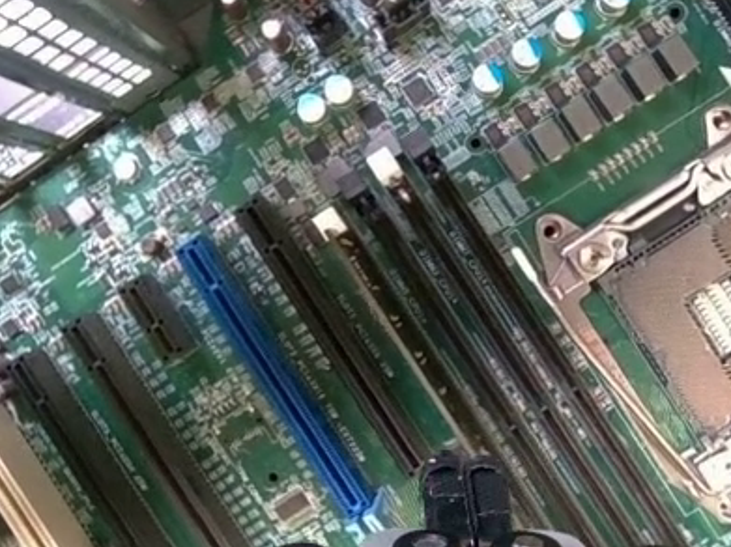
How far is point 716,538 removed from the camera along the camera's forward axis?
20.2 cm

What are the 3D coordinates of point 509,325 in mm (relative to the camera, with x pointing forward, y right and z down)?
(205, 41, 15)

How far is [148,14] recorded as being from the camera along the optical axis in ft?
0.641

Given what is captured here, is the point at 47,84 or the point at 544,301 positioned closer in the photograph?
the point at 47,84

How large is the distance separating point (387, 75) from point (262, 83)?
0.119 feet

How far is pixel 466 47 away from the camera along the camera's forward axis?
0.206 m

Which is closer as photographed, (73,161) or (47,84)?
(47,84)

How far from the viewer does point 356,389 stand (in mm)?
203

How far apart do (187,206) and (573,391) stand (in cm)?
12.2

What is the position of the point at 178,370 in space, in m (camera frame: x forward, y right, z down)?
(0.220, -0.055, 0.029)

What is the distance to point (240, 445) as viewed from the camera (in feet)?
0.715

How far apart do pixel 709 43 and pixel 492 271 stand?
8.8 cm

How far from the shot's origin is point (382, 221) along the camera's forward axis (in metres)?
0.205

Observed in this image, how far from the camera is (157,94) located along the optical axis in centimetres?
21.8

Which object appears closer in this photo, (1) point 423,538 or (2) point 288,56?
(1) point 423,538

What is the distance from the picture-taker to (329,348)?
0.666 ft

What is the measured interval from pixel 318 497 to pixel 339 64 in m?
0.126

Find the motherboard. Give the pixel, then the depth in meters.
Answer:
[146,198], 0.219 meters
